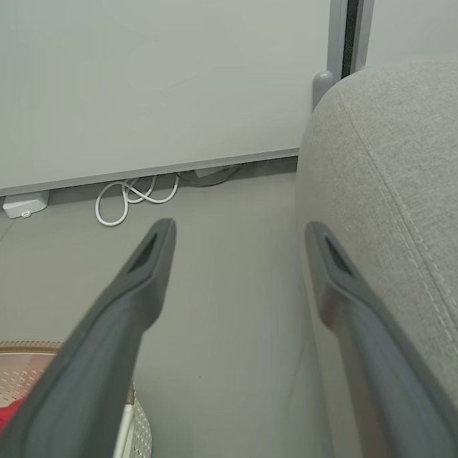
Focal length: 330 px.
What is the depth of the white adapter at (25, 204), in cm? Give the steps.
Real size ≈ 9.8 cm
Edge pixels: (3, 208), (47, 202)
Apparent size = √((47 − 3)² + (208 − 202)²) = 44 px
Distance = focal length × real size ÷ apparent size = 330 × 9.8 ÷ 44 = 73.5 cm
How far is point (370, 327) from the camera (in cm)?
6.6
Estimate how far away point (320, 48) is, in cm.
58.3
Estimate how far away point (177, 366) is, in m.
0.48
